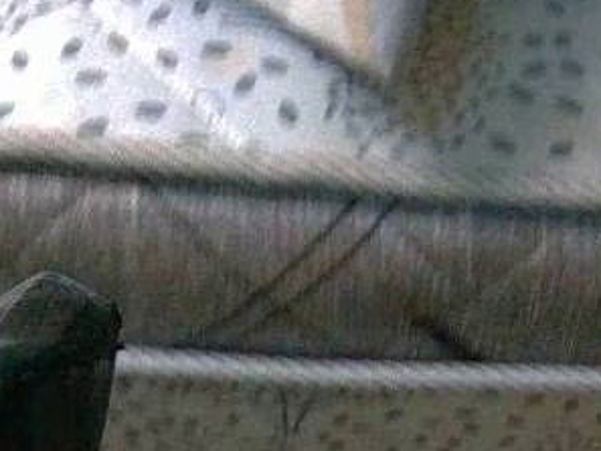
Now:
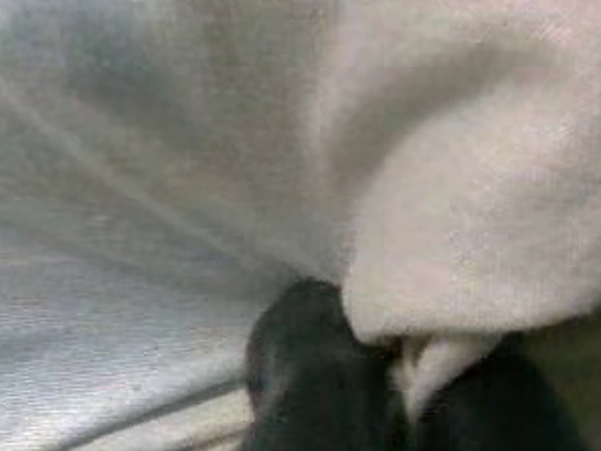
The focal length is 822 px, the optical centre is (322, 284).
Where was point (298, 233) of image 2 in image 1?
out of view
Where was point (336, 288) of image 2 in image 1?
out of view
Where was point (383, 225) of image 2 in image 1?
out of view
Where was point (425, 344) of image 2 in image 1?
out of view
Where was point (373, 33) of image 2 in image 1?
out of view
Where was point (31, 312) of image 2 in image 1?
out of view
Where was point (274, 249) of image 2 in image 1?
out of view
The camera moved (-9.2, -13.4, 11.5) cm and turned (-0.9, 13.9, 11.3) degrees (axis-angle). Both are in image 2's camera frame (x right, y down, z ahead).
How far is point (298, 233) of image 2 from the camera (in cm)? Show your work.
Same point in image 1: out of view, so can't triangulate
Depth ≈ 8.1 cm
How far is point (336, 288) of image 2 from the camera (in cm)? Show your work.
Same point in image 1: out of view, so can't triangulate
Depth ≈ 8.3 cm
